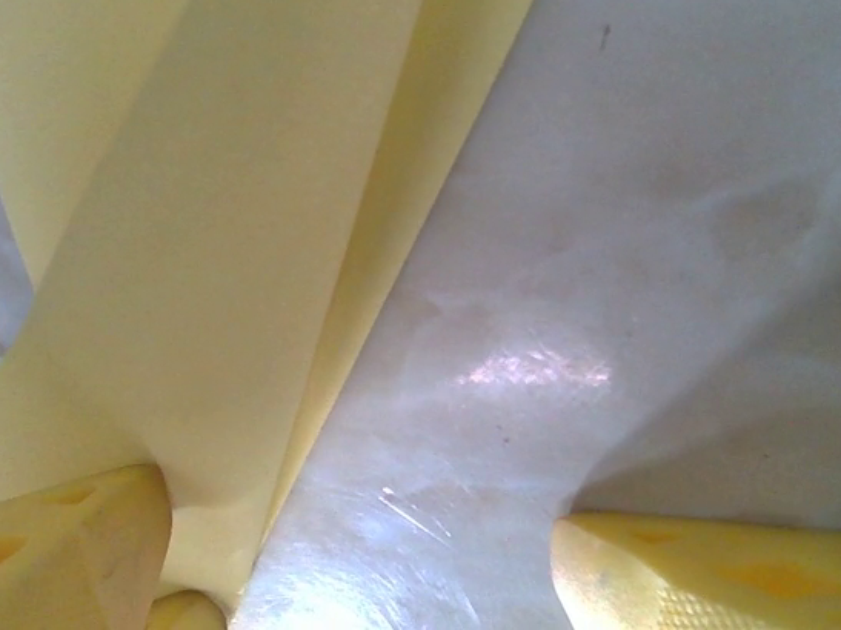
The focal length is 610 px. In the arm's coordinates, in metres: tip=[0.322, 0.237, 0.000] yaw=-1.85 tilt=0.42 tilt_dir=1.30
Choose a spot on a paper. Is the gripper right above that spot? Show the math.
Paper: at (182, 344)
Where the gripper would land: (416, 496)
Error right in the picture ≈ -0.034 m
Error up in the picture ≈ 0.024 m
Picture right, in the arm's axes = (cos(yaw), sin(yaw)) = (cos(-1.85), sin(-1.85)) = (-0.276, -0.961)
Picture up, in the arm's axes = (-sin(yaw), cos(yaw)) = (0.961, -0.276)
Move = error right × picture right + error up × picture up = -0.034 × (-0.276, -0.961) + 0.024 × (0.961, -0.276) = (0.032, 0.026) m
New position = tip + move = (0.322, 0.237) + (0.032, 0.026) = (0.354, 0.263) m
Length of the move = √(0.032² + 0.026²) = 0.041 m
Lined up (within 0.02 m)? 0.041 ≥ 0.02, so no
